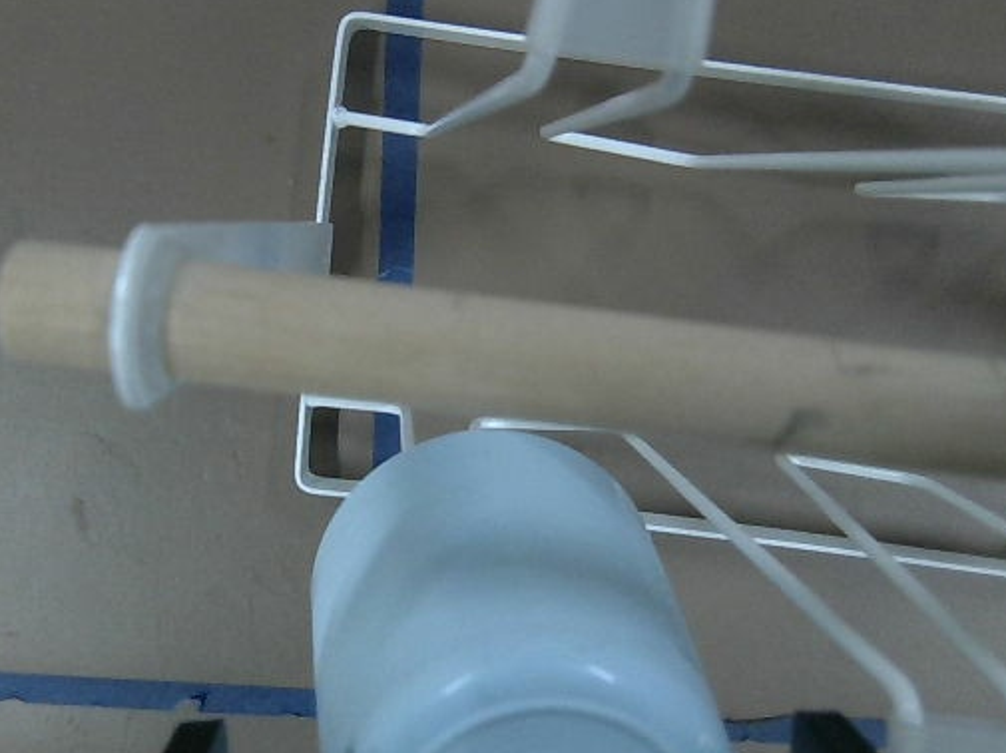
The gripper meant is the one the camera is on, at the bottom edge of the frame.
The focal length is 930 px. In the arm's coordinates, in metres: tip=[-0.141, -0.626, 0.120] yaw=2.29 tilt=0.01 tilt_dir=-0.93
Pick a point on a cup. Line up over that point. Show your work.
Cup: pixel (520, 700)
Going straight down, the gripper lands at: (502, 735)
Error right in the image ≈ 0.000 m
Error up in the image ≈ 0.024 m
Image right, in the arm's axes = (cos(yaw), sin(yaw)) = (cos(2.29), sin(2.29)) = (-0.659, 0.752)
Image up, in the arm's axes = (-sin(yaw), cos(yaw)) = (-0.752, -0.659)
Move = error right × image right + error up × image up = 0.000 × (-0.659, 0.752) + 0.024 × (-0.752, -0.659) = (-0.018, -0.016) m
New position = tip + move = (-0.141, -0.626) + (-0.018, -0.016) = (-0.159, -0.642) m
Distance to move = √((-0.018)² + (-0.016)²) = 0.024 m
Lined up already (within 0.02 m)? 0.024 ≥ 0.02, so no
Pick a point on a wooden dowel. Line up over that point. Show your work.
Wooden dowel: pixel (588, 353)
Going straight down, the gripper lands at: (502, 735)
Error right in the image ≈ 0.006 m
Error up in the image ≈ 0.069 m
Image right, in the arm's axes = (cos(yaw), sin(yaw)) = (cos(2.29), sin(2.29)) = (-0.659, 0.752)
Image up, in the arm's axes = (-sin(yaw), cos(yaw)) = (-0.752, -0.659)
Move = error right × image right + error up × image up = 0.006 × (-0.659, 0.752) + 0.069 × (-0.752, -0.659) = (-0.056, -0.041) m
New position = tip + move = (-0.141, -0.626) + (-0.056, -0.041) = (-0.197, -0.667) m
Distance to move = √((-0.056)² + (-0.041)²) = 0.069 m
Lined up already (within 0.02 m)? 0.069 ≥ 0.02, so no
